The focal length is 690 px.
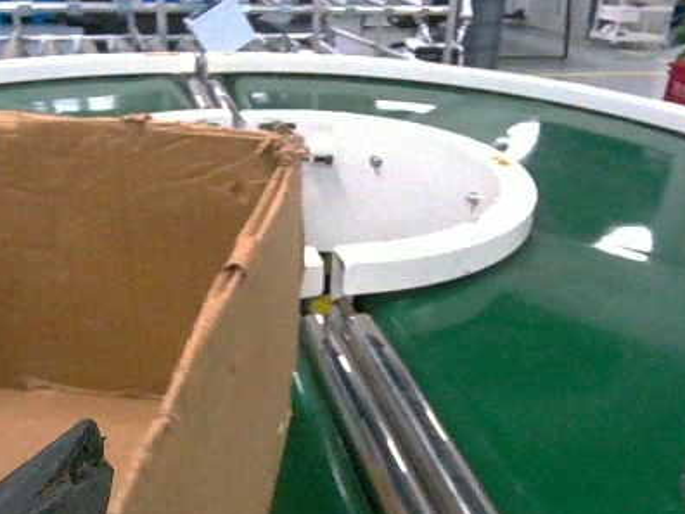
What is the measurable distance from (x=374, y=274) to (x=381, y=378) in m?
0.136

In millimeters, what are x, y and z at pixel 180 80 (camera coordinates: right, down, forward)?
(-339, -369, 1459)

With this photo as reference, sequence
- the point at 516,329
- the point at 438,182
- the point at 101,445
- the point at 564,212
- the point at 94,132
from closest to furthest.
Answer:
the point at 101,445, the point at 94,132, the point at 516,329, the point at 564,212, the point at 438,182

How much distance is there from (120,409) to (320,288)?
0.236 metres

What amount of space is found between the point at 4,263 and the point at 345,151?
0.723 m

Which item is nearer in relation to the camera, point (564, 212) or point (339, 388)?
point (339, 388)

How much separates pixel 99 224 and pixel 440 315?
1.073 feet

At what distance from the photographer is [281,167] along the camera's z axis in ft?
1.143

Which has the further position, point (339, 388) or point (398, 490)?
point (339, 388)

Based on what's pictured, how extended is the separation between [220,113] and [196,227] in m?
0.712

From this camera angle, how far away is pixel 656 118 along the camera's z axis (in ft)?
4.269

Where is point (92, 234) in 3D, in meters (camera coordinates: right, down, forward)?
(-0.153, -0.014, 0.422)

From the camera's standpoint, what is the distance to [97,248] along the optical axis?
1.397 ft

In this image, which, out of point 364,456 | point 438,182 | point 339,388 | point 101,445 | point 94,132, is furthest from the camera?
point 438,182

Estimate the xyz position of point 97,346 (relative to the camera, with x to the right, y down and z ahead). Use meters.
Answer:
(-0.164, 0.060, 0.458)

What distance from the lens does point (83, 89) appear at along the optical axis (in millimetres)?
1357

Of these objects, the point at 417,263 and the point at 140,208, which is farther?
the point at 417,263

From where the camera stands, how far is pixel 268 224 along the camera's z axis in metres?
0.284

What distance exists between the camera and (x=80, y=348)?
45.9 cm

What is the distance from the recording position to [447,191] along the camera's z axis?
1.011m

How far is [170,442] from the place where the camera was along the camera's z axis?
16.8cm

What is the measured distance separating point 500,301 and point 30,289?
41.8 centimetres

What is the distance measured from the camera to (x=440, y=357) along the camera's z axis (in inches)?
22.49
